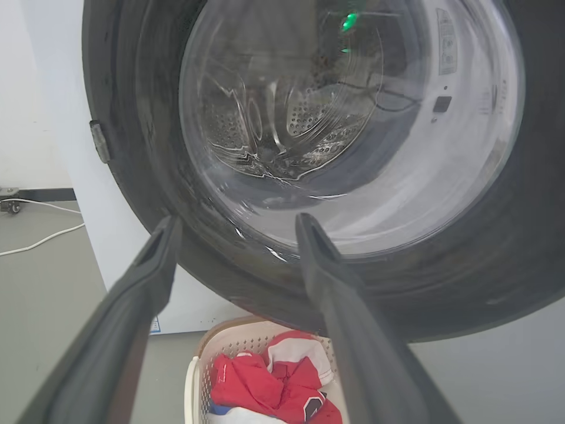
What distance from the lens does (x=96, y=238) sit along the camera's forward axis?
0.40 m

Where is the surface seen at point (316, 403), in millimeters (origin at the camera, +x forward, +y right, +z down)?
(457, 52, 295)

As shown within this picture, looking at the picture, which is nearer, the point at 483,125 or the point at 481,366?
the point at 483,125

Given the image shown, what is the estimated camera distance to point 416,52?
14.74 inches

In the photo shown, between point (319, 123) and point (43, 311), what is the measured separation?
722 millimetres

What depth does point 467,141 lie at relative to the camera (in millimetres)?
439

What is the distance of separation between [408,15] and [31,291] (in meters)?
0.93

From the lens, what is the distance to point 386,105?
41.9 centimetres

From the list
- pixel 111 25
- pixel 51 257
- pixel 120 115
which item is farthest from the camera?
pixel 51 257

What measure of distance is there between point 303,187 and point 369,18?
241 millimetres

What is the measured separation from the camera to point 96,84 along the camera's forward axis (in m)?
0.27

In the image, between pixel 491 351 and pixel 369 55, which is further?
pixel 491 351

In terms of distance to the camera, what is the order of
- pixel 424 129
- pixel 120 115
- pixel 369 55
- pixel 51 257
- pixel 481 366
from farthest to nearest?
pixel 51 257
pixel 481 366
pixel 424 129
pixel 369 55
pixel 120 115

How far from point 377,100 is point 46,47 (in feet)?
1.34

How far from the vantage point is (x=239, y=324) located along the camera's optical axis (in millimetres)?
473

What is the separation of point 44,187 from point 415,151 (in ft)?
3.68

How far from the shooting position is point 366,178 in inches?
18.50

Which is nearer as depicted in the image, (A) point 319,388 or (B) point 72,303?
(A) point 319,388

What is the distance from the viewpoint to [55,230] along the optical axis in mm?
826

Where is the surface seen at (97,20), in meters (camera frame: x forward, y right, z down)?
(0.241, -0.171, -0.178)

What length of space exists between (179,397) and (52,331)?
1.080ft

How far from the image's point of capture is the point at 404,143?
446 mm

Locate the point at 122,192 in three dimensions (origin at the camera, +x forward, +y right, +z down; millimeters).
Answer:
(346, -203, -24)
